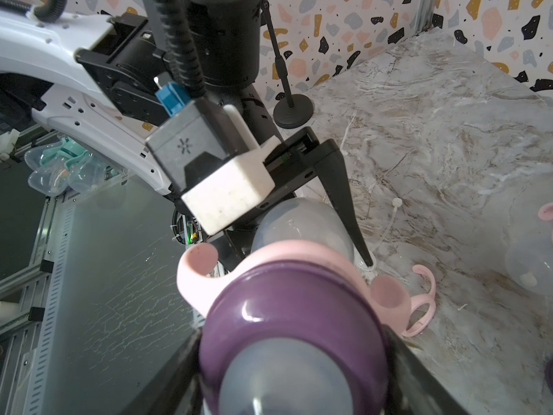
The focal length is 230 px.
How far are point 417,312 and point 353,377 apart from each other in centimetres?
39.1

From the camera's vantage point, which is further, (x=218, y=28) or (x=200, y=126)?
(x=218, y=28)

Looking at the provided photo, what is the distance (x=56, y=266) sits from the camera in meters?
0.65

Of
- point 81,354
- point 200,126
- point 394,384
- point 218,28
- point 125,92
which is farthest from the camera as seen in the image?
point 81,354

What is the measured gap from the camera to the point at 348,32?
0.67 meters

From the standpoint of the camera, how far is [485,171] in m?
0.43

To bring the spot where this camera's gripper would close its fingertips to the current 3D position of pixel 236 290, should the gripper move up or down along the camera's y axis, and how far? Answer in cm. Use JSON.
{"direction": "up", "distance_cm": 2.6}

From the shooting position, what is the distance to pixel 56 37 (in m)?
0.20

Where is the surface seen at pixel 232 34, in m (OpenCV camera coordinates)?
(-0.025, -0.094, 0.136)

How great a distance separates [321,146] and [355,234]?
0.07 m

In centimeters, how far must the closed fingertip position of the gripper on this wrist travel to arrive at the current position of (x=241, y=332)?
3.6

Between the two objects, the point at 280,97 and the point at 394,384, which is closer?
the point at 394,384

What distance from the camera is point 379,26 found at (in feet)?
2.23

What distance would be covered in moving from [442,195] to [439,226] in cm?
6.4

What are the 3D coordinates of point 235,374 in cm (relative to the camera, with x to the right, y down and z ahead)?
(-1.1, 4.4, 6.8)

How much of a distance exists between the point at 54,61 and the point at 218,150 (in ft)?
0.72

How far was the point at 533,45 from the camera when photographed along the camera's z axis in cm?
46.0

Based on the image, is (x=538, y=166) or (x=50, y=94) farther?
(x=538, y=166)

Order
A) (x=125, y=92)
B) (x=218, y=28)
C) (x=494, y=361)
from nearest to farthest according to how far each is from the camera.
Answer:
(x=218, y=28) → (x=125, y=92) → (x=494, y=361)

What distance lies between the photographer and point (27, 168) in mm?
927

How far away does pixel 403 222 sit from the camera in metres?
0.44

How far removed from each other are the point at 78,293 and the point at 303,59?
830mm

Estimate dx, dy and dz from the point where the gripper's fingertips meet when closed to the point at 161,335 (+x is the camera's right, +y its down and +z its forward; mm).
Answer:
(-235, 189, 387)

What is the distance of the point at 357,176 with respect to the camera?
0.51m

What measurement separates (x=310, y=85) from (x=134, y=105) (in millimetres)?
677

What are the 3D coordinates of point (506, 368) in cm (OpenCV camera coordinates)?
(32.6, 21.1, 30.5)

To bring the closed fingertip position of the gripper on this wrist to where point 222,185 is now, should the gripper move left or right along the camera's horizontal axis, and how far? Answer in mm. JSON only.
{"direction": "left", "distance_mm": 28}
